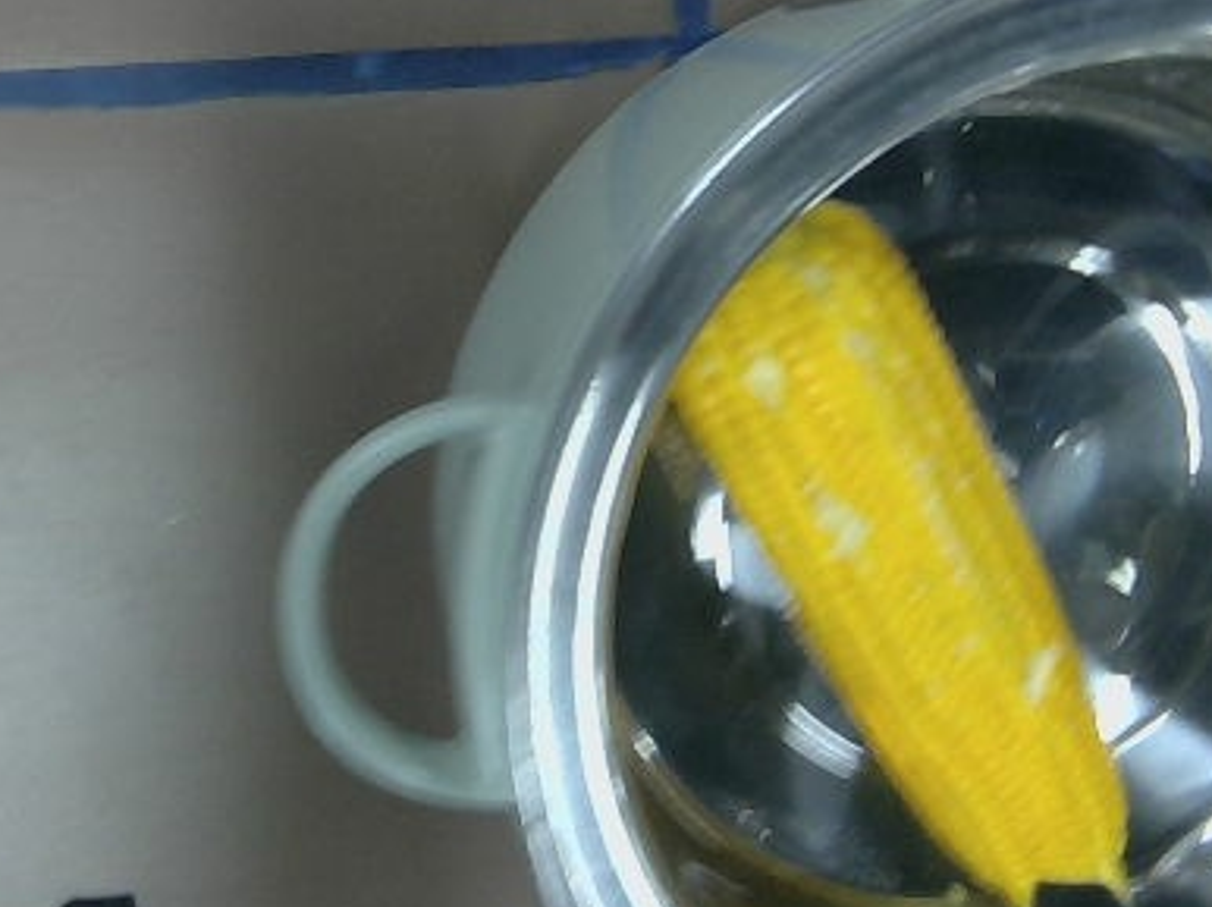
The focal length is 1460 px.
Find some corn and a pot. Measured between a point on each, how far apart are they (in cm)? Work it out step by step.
Corn: pixel (817, 384), depth ≈ 31.4 cm
Pot: pixel (1138, 114), depth ≈ 34.7 cm
Gap in the image plane ≈ 10.7 cm
Depth gap = 34.7 - 31.4 = 3.3 cm
Total distance = √(gap in the image plane² + depth gap²) = √(10.7² + 3.3²) = 11.2 cm
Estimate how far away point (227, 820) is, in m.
0.407
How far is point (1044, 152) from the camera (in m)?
0.357
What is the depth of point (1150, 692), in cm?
38.7
